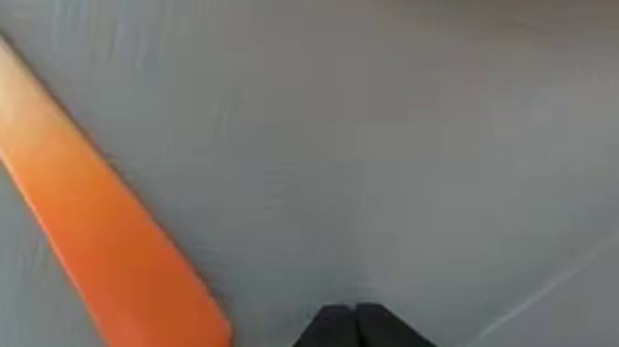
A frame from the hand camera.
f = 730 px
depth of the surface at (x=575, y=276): 0.128 m
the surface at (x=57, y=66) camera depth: 0.109 m
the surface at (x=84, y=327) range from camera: 0.117 m
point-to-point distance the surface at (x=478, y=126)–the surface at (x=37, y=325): 0.079 m
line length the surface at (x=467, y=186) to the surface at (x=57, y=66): 0.068 m
